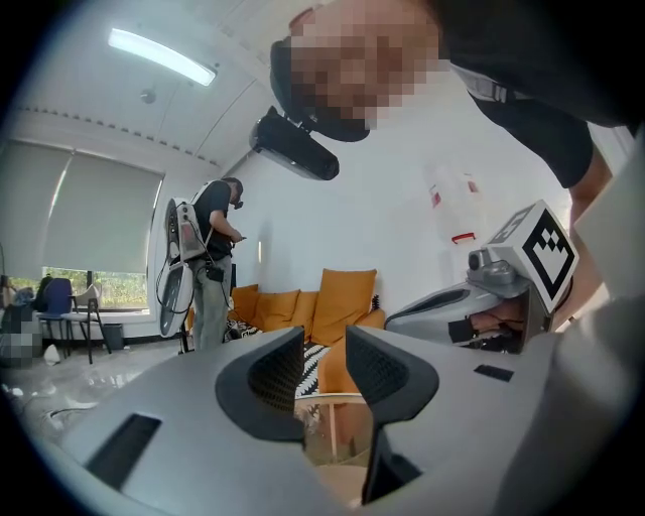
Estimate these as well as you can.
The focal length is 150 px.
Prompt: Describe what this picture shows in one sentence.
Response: A wide-angle view past a gripper's jaws shows a room with a sofa, one person leaning in close to the camera and another standing farther back.

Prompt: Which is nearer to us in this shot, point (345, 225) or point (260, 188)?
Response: point (345, 225)

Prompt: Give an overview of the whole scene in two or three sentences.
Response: The room has white walls, a bright ceiling light and windows with blinds mostly lowered. A person wearing a backpack-like rig stands near a sofa with orange cushions, while another person in dark clothes and headgear leans in at the upper right. Grey gripper parts with dark jaws fill the foreground, and a black-and-white marker is mounted on a device at the right.

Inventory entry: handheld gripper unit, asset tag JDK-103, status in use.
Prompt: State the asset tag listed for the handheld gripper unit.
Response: The asset tag listed for the handheld gripper unit is JDK-103.

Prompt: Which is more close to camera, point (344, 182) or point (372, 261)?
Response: point (372, 261)

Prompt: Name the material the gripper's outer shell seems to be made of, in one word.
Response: Plastic

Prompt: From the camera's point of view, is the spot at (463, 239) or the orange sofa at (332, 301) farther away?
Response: orange sofa

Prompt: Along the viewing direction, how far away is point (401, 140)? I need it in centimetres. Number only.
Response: 95.3

